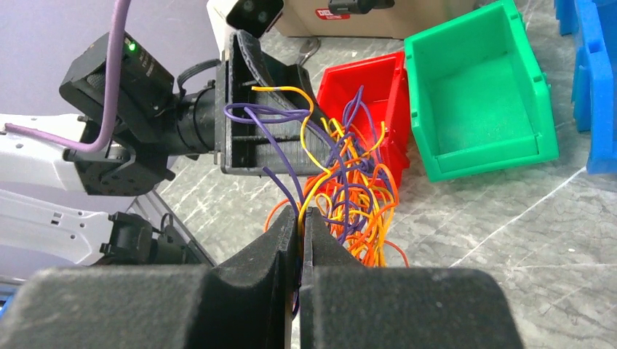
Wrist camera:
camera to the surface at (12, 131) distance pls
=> about 28.0 centimetres
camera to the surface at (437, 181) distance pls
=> about 34.9 centimetres
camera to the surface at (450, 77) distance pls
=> about 42.7 centimetres
